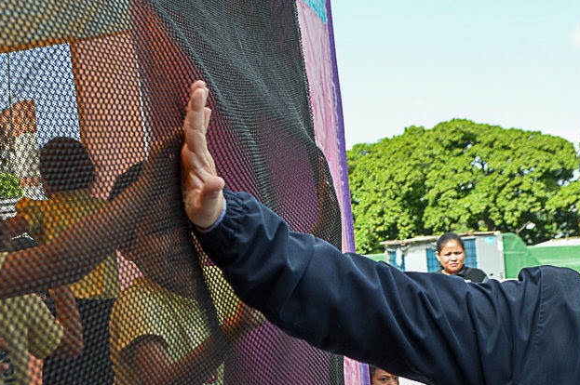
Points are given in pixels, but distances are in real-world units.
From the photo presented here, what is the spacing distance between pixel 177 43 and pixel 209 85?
0.42 feet

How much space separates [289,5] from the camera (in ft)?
8.75

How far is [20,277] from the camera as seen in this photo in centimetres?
96

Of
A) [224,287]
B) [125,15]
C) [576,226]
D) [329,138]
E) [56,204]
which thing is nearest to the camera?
[56,204]

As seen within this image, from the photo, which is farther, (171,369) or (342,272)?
(342,272)

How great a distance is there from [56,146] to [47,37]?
0.15 meters

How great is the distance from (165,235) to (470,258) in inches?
698

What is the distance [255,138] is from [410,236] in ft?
131

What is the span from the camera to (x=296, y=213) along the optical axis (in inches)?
83.9

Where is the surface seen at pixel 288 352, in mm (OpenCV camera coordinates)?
(-5, 389, 1864)

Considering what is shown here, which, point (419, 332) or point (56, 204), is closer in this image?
point (56, 204)

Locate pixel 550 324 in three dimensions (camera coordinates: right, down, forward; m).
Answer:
(0.55, 0.28, 1.67)

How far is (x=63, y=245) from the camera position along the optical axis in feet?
3.43

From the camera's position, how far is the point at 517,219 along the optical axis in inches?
1568

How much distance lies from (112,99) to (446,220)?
4026 centimetres

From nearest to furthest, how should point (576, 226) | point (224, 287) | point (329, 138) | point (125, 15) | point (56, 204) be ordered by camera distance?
point (56, 204) → point (125, 15) → point (224, 287) → point (329, 138) → point (576, 226)

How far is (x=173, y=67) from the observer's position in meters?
1.42

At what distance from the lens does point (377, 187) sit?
1688 inches

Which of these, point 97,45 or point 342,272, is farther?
point 342,272

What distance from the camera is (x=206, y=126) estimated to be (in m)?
1.43

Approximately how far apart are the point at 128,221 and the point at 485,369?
2.90 ft

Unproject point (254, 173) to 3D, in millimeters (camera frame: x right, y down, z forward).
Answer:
(-82, -42, 1790)

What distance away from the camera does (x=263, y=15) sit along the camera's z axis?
7.47 feet
